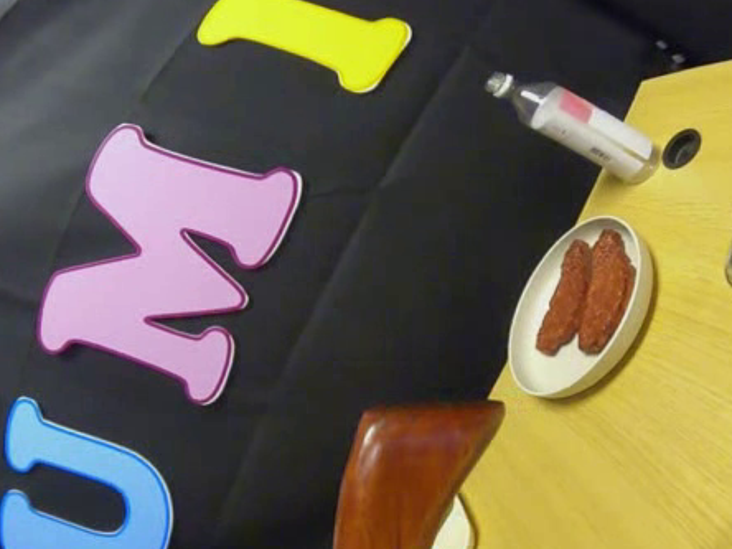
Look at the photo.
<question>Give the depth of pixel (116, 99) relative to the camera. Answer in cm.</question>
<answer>The camera sees pixel (116, 99) at a depth of 67.1 cm.</answer>
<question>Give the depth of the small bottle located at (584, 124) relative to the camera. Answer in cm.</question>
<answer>The camera sees the small bottle located at (584, 124) at a depth of 46.2 cm.</answer>
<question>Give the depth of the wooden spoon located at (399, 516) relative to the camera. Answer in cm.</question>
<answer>The camera sees the wooden spoon located at (399, 516) at a depth of 8.8 cm.</answer>
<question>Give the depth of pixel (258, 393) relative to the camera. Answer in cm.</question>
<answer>The camera sees pixel (258, 393) at a depth of 69.8 cm.</answer>
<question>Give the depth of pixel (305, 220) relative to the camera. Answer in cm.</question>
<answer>The camera sees pixel (305, 220) at a depth of 69.6 cm.</answer>
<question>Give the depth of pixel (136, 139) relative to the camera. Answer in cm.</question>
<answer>The camera sees pixel (136, 139) at a depth of 67.2 cm.</answer>
